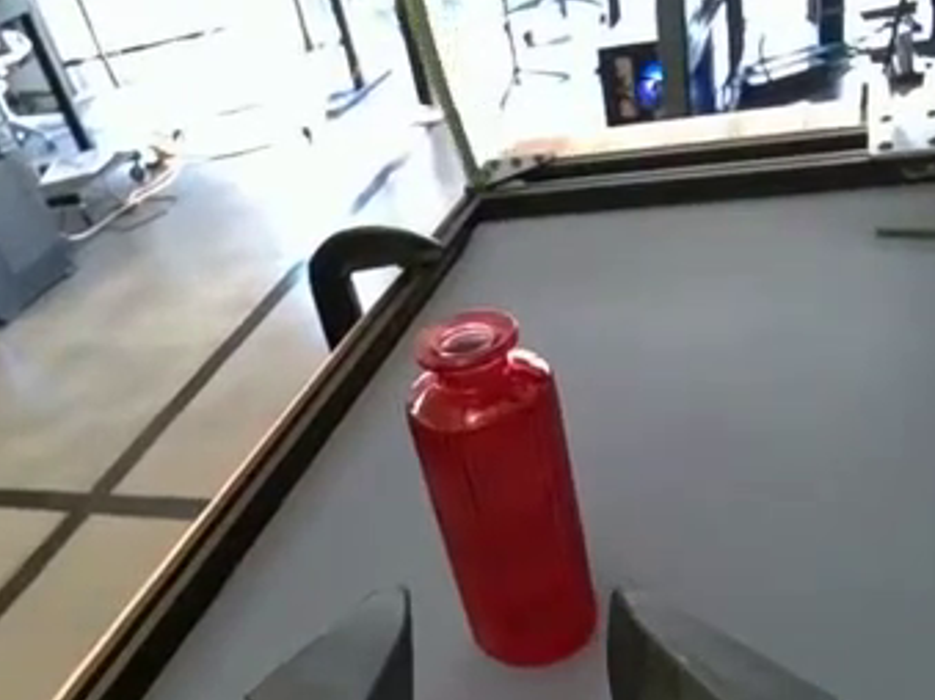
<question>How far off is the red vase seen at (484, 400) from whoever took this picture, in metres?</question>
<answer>0.289 m</answer>
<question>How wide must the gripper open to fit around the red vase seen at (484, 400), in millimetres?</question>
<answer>49 mm</answer>
